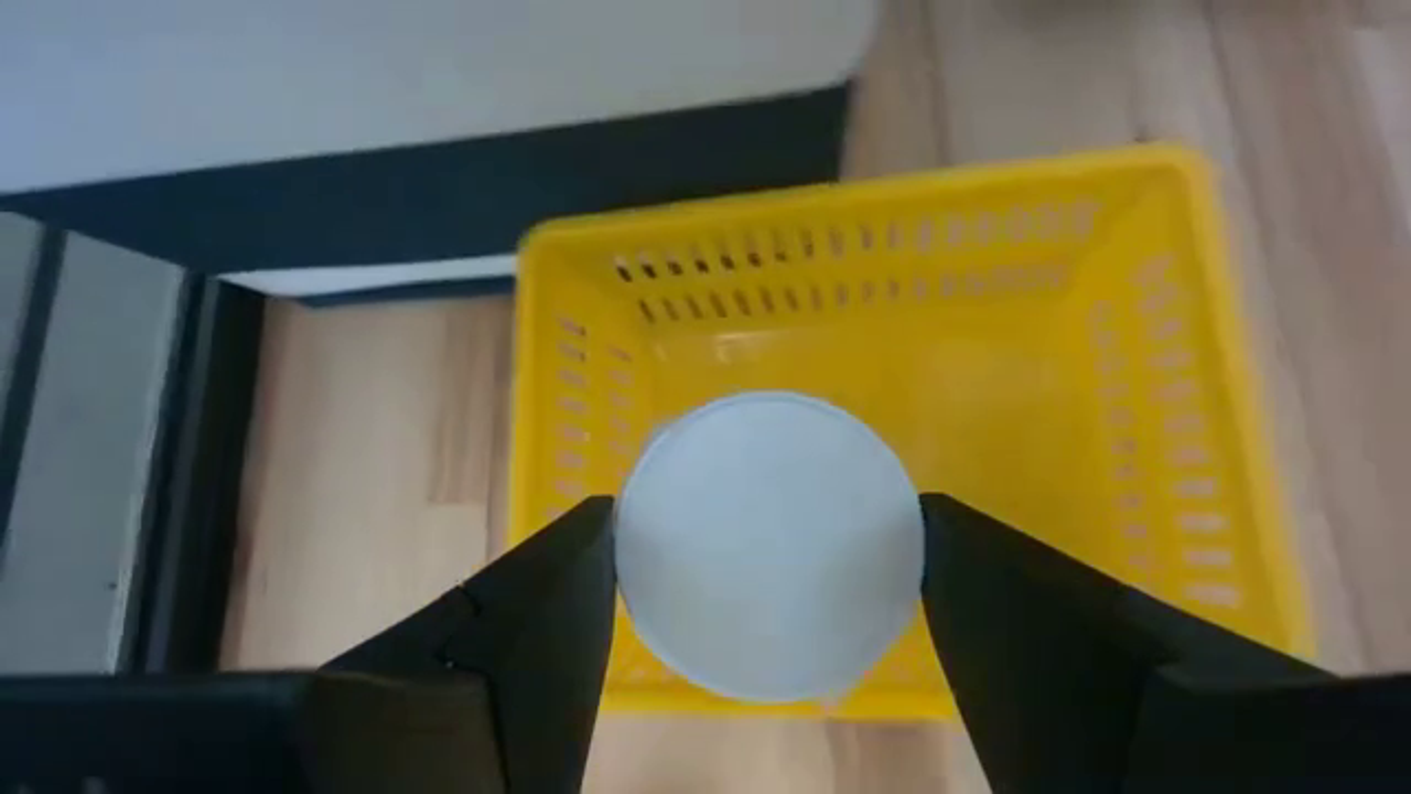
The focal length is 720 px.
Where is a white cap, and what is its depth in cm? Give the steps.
Location: (768, 548)
Edge pixels: (768, 391), (768, 702)
Size in pixels = 702 − 391 = 311 px
Actual size ≈ 4.5 cm
Depth = focal length × actual size / size in pixels = 720 × 4.5 / 311 = 10.4 cm
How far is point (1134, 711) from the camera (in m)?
0.06
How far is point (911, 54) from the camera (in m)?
0.24
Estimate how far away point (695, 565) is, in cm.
10.3
